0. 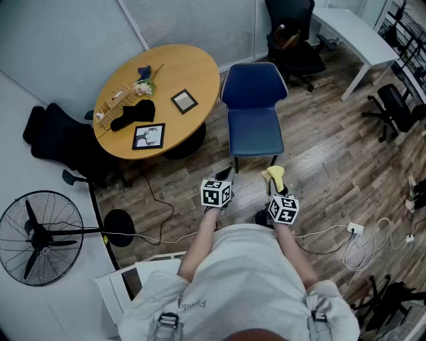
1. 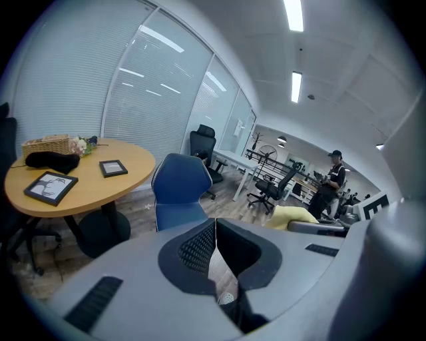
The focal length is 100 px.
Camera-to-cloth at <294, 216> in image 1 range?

0.5 ft

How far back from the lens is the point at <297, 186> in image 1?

10.7 ft

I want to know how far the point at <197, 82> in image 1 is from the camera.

3.8 ft

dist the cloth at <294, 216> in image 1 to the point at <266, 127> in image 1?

14.2 ft

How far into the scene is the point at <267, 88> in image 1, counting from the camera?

8.4 ft

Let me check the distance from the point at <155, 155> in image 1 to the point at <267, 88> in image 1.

12.5 ft

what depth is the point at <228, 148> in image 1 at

9.2 ft

